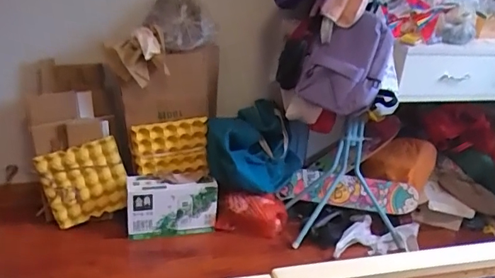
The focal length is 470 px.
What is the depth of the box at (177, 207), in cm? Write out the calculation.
Edge pixels: (127, 207), (217, 207)
Real size ≈ 33.7 cm
Size in the image = 217 - 127 = 90 px
Depth = focal length * real size / size in the image = 470 * 33.7 / 90 = 176.0 cm
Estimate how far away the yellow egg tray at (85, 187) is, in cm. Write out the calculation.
Edge pixels: (43, 194), (124, 167)
Real size ≈ 31.6 cm
Size in the image = sqrt((124 - 43)^2 + (194 - 167)^2) = 85 px
Depth = focal length * real size / size in the image = 470 * 31.6 / 85 = 174.7 cm
